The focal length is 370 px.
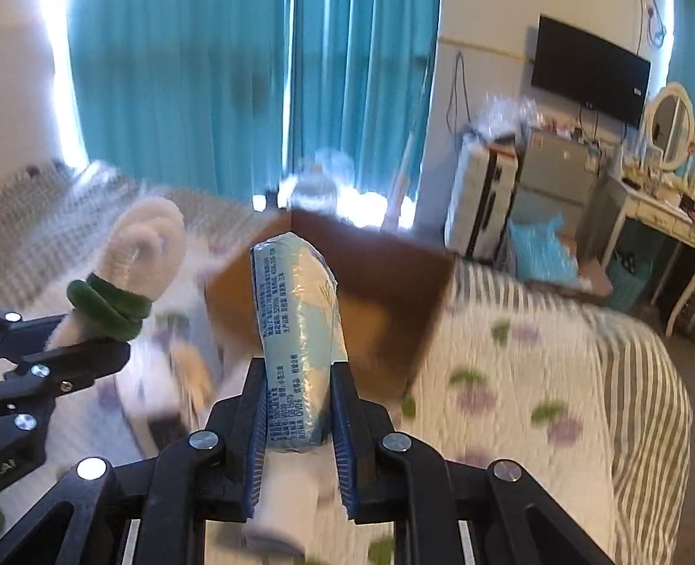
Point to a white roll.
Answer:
[282,513]

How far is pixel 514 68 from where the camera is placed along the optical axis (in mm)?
1655

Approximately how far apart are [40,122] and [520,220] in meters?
2.045

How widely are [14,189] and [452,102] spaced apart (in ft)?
6.904

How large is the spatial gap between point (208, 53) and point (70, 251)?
1360mm

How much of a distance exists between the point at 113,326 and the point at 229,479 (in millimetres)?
95

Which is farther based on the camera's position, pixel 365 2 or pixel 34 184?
pixel 365 2

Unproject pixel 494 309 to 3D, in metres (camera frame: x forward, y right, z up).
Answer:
(0.513, 0.217, -0.040)

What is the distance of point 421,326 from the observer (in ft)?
1.576

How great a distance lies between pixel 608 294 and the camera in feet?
4.434

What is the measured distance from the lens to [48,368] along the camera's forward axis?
97 millimetres

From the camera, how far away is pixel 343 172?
209.5cm

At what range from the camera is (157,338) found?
41.6 centimetres

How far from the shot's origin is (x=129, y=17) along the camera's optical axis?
895 mm

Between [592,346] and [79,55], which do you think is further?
[79,55]

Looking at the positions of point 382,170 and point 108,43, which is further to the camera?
point 382,170

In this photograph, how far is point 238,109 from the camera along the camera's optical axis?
1.753 meters

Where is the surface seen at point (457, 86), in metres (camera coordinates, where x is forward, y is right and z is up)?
(1.842, 0.666, 1.105)

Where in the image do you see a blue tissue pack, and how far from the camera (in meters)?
(297, 316), 0.112 meters
